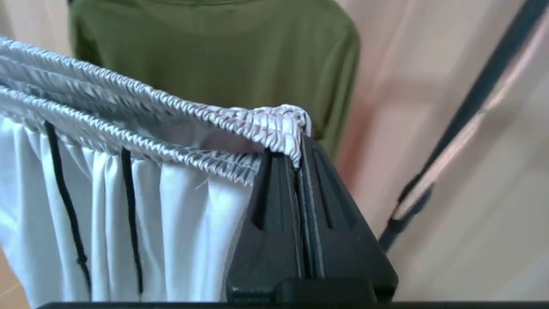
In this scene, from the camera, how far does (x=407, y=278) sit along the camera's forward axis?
729 millimetres

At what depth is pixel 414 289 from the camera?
0.738m

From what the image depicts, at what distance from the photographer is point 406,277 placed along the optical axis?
0.728 m

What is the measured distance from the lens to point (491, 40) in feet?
1.347
